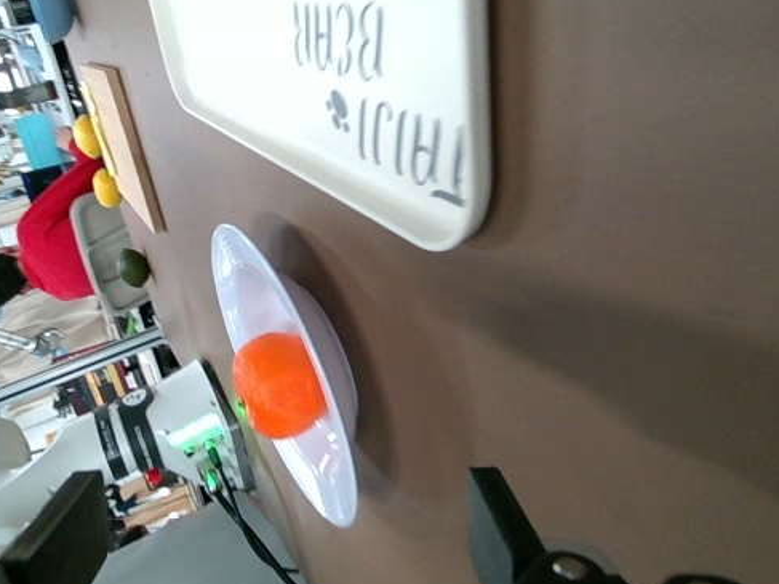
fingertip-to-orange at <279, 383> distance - 23.9 cm
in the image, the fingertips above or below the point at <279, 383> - below
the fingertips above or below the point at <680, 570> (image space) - above
